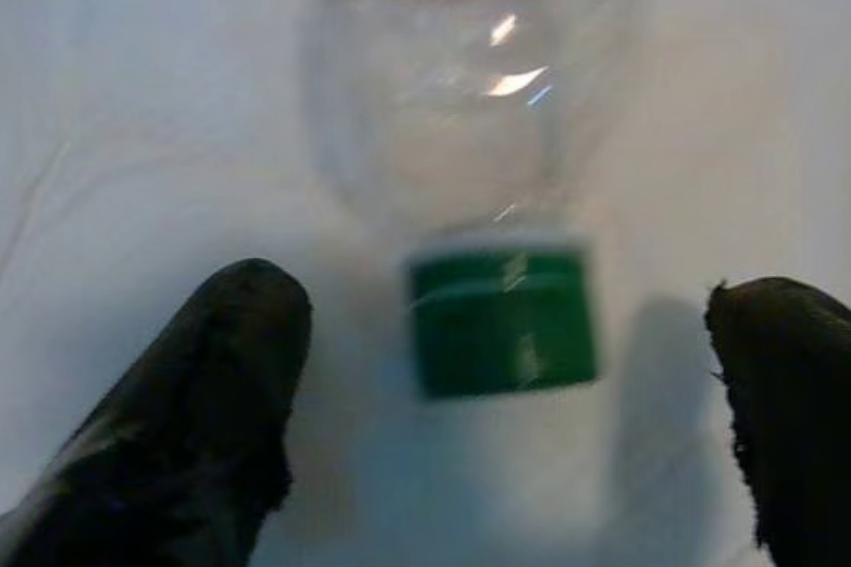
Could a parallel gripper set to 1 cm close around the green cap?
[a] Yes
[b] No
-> b
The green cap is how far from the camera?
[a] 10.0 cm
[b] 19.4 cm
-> a
